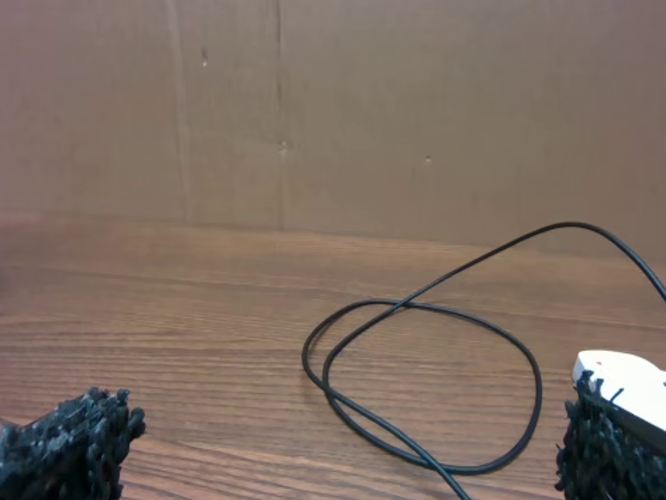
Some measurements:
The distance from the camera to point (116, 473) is 0.09m.
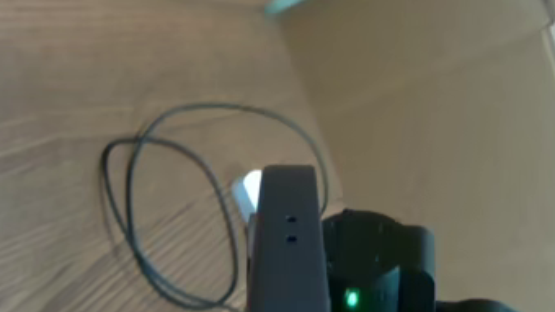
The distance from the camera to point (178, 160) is 0.61m.
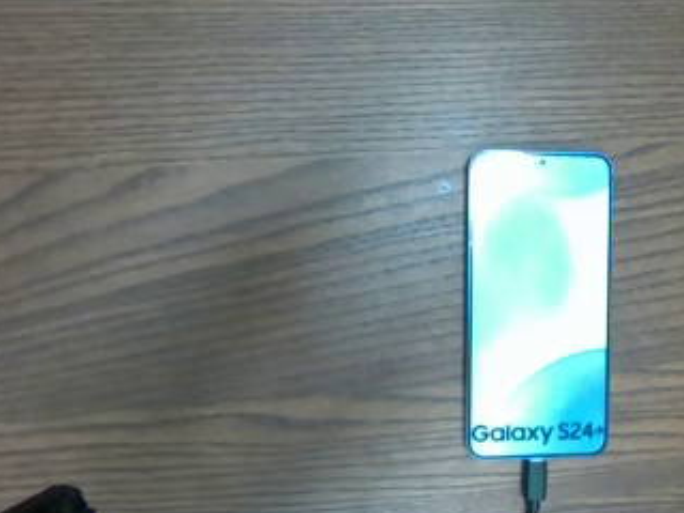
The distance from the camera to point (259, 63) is 0.36m.
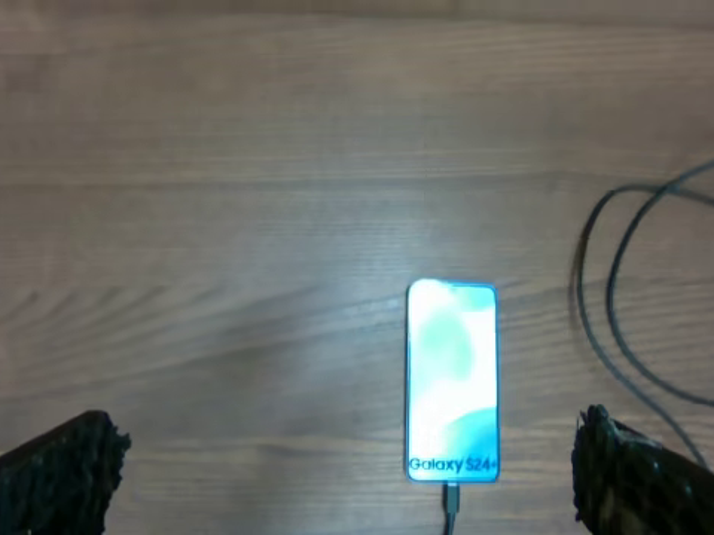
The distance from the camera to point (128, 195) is 0.40m.
